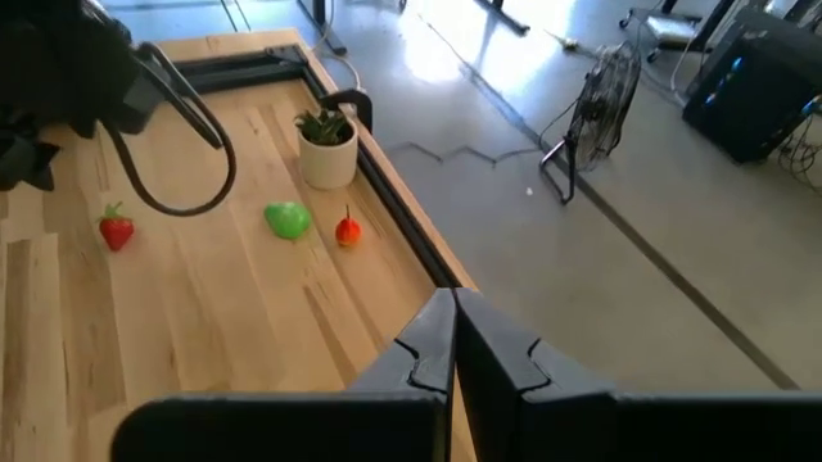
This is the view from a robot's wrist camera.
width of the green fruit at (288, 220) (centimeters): 5.4
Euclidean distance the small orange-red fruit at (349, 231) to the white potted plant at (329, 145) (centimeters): 12.0
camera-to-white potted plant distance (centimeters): 53.2
